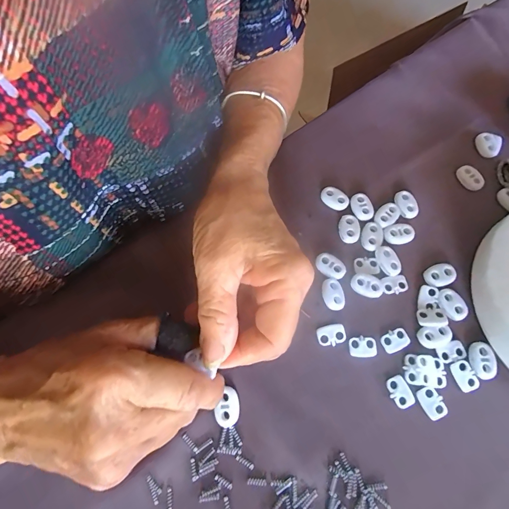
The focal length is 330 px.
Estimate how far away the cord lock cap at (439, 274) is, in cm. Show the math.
Edge pixels: (422, 275), (456, 275)
Real size ≈ 2.4 cm
Size in pixels = 456 - 422 = 34 px
Distance from the camera = focal length × real size / size in pixels = 330 × 2.4 / 34 = 23.3 cm
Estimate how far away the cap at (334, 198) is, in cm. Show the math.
Edge pixels: (321, 190), (347, 207)
Real size ≈ 2.4 cm
Size in pixels = √((347 - 321)² + (207 - 190)²) = 31 px
Distance from the camera = focal length × real size / size in pixels = 330 × 2.4 / 31 = 25.5 cm
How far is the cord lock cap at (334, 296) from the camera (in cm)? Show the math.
Edge pixels: (328, 278), (337, 310)
Real size ≈ 2.3 cm
Size in pixels = √((337 - 328)² + (310 - 278)²) = 33 px
Distance from the camera = focal length × real size / size in pixels = 330 × 2.3 / 33 = 23.0 cm
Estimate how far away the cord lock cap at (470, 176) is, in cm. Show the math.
Edge pixels: (460, 166), (480, 189)
Real size ≈ 2.4 cm
Size in pixels = √((480 - 460)² + (189 - 166)²) = 30 px
Distance from the camera = focal length × real size / size in pixels = 330 × 2.4 / 30 = 26.4 cm
